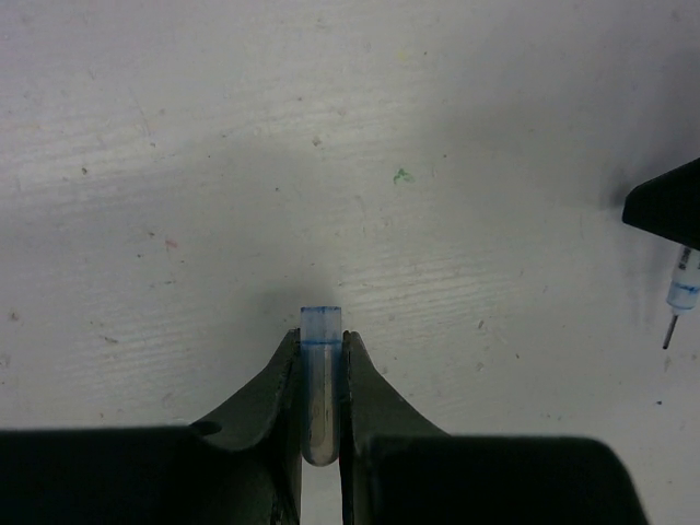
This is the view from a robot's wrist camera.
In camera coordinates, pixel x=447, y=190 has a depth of 15.9 cm.
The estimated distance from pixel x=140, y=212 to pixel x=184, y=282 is 2.7 cm.
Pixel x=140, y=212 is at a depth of 14.0 cm.
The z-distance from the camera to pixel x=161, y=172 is 13.9 cm.
